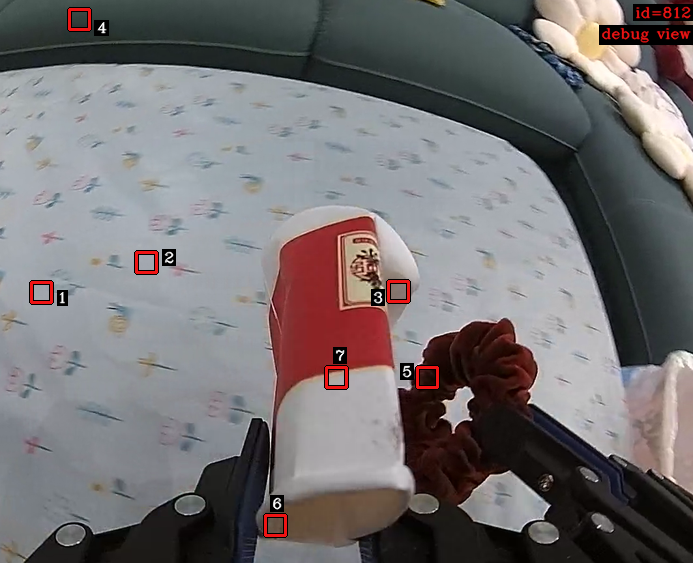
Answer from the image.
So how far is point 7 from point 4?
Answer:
about 0.845 meters
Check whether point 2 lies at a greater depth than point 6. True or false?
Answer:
true
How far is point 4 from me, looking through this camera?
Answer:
about 0.515 meters
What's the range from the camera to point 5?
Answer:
about 0.168 meters
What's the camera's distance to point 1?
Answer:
about 0.192 meters
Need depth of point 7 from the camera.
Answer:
about 0.076 meters
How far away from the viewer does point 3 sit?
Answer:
about 0.119 meters
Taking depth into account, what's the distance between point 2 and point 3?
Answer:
about 0.174 meters
